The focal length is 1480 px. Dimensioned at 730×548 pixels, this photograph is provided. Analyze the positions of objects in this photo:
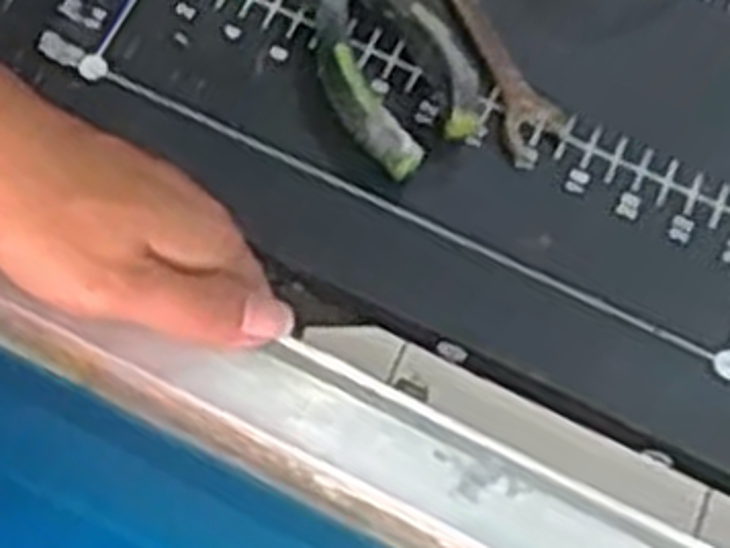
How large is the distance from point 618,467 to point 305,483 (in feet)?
0.41

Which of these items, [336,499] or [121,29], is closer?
[336,499]

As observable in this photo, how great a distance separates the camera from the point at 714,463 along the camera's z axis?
21.00 inches

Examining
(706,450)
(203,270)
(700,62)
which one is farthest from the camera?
(700,62)

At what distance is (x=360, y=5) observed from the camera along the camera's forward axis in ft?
1.88

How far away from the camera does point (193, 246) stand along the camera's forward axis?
0.46 metres

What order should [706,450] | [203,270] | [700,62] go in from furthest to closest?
[700,62] → [706,450] → [203,270]

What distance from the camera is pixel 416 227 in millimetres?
548

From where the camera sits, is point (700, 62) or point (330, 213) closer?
point (330, 213)

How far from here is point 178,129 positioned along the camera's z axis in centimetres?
54.7

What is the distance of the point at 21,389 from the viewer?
1.591ft

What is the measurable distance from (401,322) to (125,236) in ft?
0.42

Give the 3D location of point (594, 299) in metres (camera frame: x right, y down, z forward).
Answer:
(0.080, 0.008, 0.553)

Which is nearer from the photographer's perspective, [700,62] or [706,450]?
[706,450]

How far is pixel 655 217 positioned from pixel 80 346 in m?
0.23

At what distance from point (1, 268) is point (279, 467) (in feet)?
0.36

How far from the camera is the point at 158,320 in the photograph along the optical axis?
0.46m

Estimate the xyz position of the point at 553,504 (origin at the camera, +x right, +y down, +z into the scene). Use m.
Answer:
(0.056, 0.070, 0.483)

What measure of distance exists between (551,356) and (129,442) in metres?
0.15

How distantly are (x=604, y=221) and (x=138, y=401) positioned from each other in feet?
0.63

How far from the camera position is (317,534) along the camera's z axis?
0.49m

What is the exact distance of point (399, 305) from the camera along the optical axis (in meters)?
0.53

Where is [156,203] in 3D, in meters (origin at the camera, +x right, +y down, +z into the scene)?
(-0.064, -0.021, 0.452)
